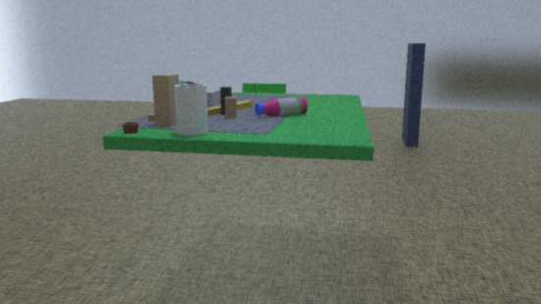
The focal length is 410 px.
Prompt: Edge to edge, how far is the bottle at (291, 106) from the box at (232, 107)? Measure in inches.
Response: 1.8

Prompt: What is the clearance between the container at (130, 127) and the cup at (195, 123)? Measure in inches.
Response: 3.2

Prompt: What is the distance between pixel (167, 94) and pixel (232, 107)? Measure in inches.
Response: 6.6

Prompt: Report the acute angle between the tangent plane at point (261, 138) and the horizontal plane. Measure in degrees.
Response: 2

